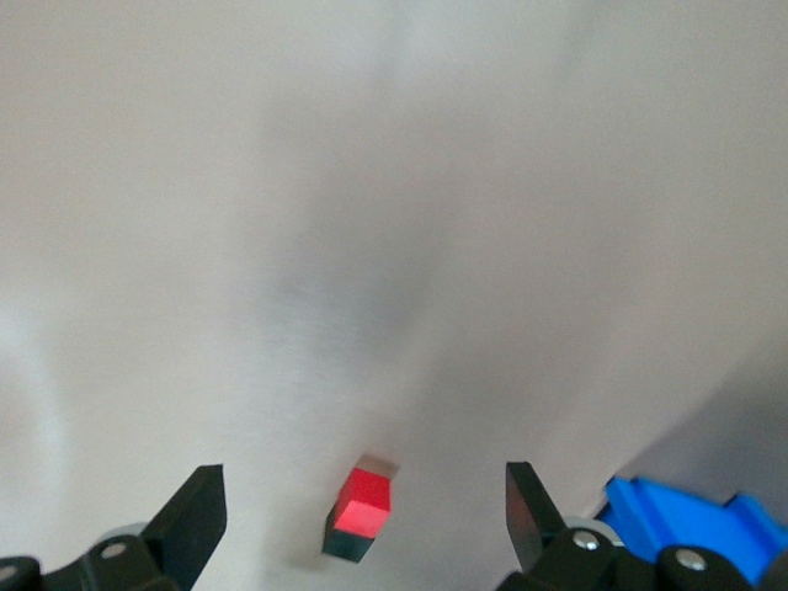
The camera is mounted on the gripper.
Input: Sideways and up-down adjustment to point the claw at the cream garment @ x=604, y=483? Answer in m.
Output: Not in frame.
Input: Point to the red cube, then give the depth in m.
Output: x=365, y=499, 0.387 m
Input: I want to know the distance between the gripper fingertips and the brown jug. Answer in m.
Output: No brown jug in view.
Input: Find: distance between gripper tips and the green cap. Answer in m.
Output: Not in frame.
